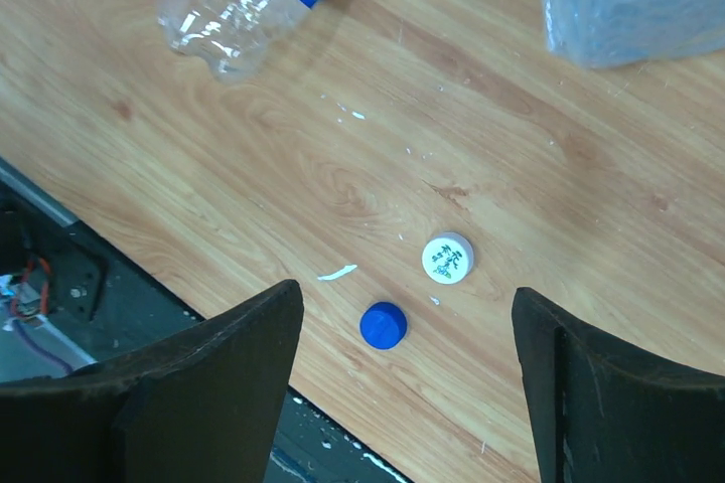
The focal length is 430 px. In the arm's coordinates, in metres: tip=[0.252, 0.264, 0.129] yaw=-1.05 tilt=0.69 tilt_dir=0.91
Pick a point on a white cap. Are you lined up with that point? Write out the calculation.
White cap: pixel (449, 252)
Spot straight below the gripper: (474, 223)
Offset right in the image ≈ -0.012 m
Offset up in the image ≈ -0.016 m
Image right, in the arm's axes = (cos(yaw), sin(yaw)) = (cos(-1.05), sin(-1.05)) = (0.498, -0.867)
Image up, in the arm's axes = (-sin(yaw), cos(yaw)) = (0.867, 0.498)
Move = offset right × image right + offset up × image up = -0.012 × (0.498, -0.867) + (-0.016) × (0.867, 0.498) = (-0.020, 0.002) m
Goal = tip + move = (0.252, 0.264) + (-0.020, 0.002) = (0.232, 0.266) m
Length of the move = √((-0.020)² + 0.002²) = 0.02010 m
Lined up (within 0.02 m)? 0.02010 ≥ 0.02, so no
